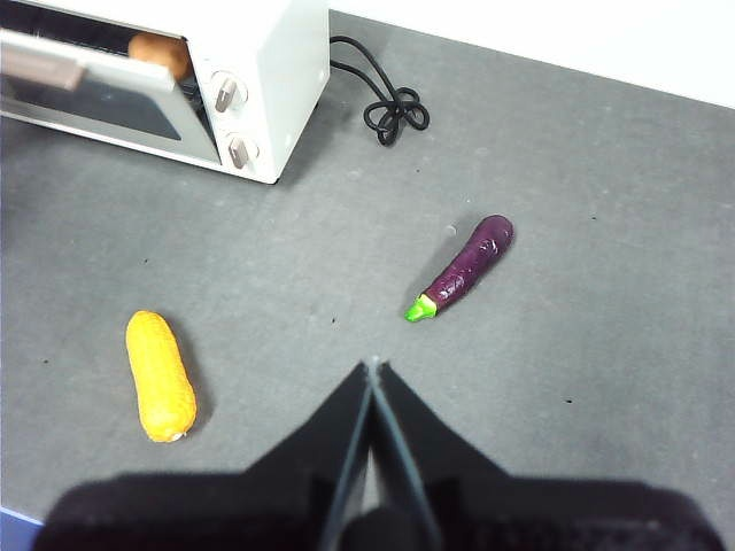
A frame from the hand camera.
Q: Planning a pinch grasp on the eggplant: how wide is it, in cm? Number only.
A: 3.3
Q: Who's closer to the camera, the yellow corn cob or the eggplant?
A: yellow corn cob
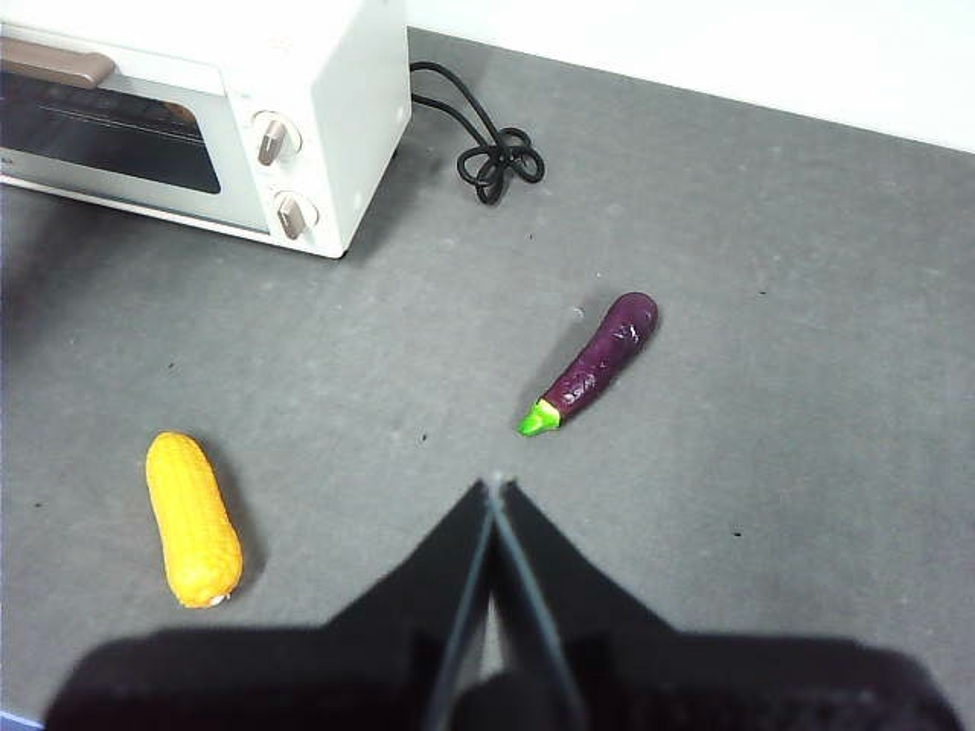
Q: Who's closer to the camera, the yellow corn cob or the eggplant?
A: yellow corn cob
